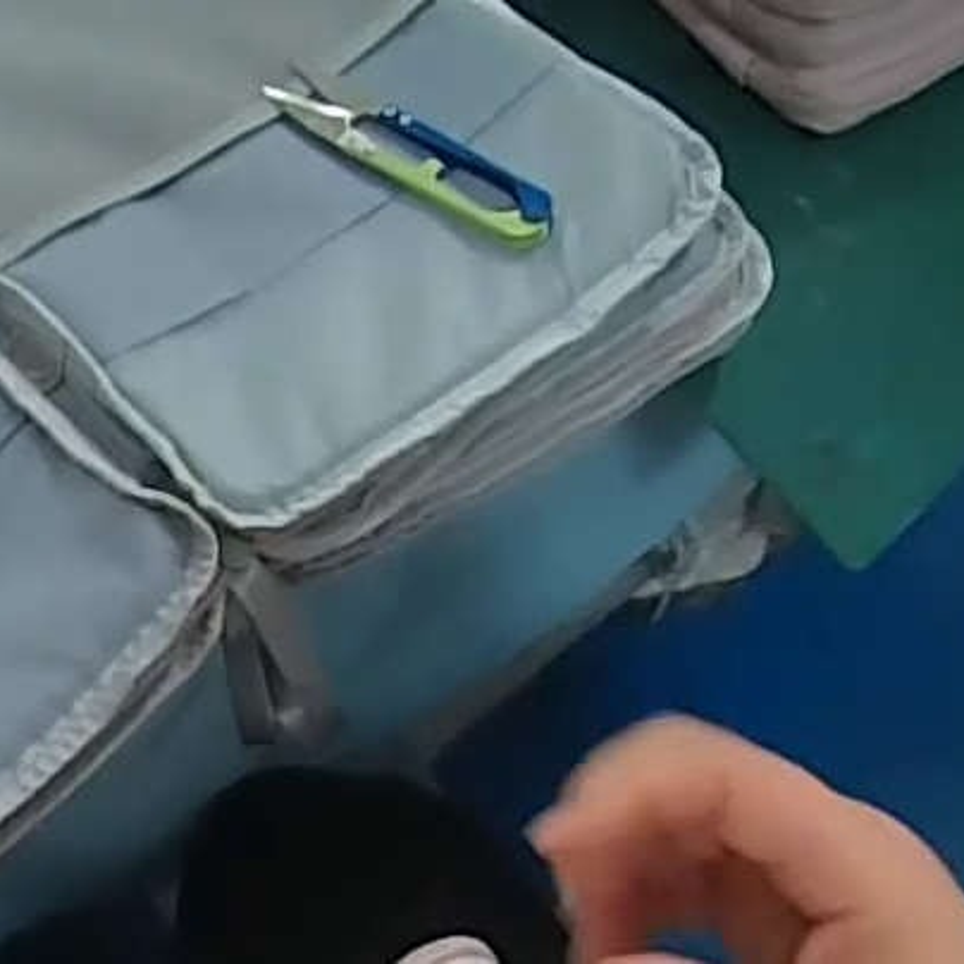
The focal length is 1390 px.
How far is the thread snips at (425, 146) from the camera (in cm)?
48.6
